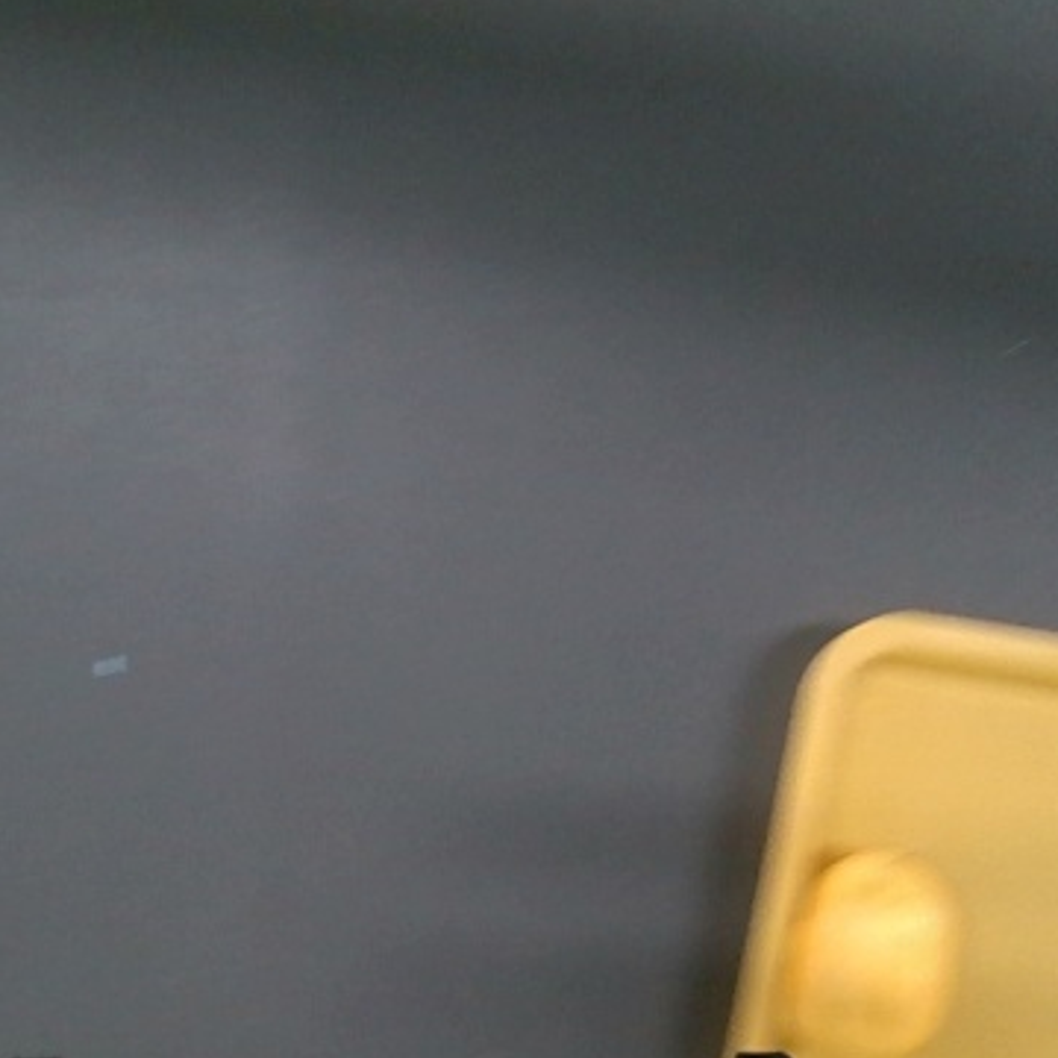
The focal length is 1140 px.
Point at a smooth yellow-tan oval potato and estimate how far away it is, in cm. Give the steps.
Position in the image: (868, 974)
Edges: (789, 946), (955, 967)
Apparent span = √((955 − 789)² + (967 − 946)²) = 167 px
True span ≈ 6.6 cm
Distance = focal length × true span ÷ apparent span = 1140 × 6.6 ÷ 167 = 45.1 cm
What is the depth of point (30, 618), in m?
0.482
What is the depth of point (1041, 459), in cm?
48.0
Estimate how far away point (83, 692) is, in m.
0.487
